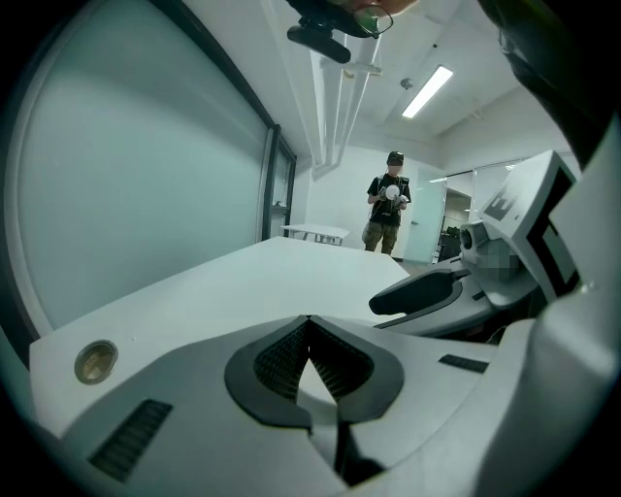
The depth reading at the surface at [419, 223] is 3.1 m.
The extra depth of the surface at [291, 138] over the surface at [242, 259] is 1.1 m.
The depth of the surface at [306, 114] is 1.2 m.
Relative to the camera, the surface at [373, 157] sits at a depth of 2.9 m.
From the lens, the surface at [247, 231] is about 1.3 m away.
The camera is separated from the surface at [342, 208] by 3.2 m.
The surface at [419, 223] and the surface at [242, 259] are 4.0 m apart.
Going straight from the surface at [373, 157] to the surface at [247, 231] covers 3.2 m.
